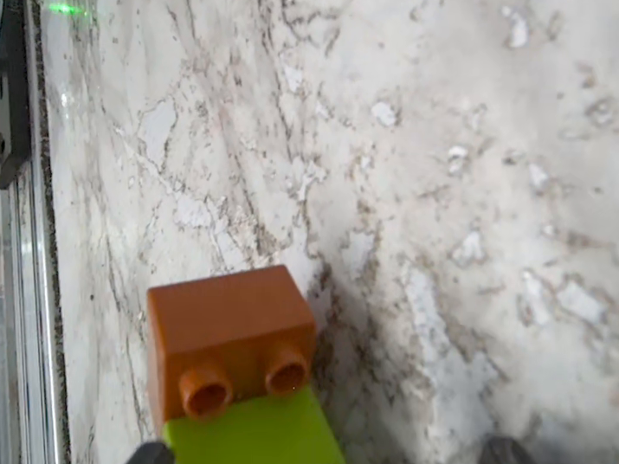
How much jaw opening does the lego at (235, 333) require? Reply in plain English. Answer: The lego at (235, 333): about 3.2cm.
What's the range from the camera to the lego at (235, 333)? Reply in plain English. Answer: Close to 11.3cm.
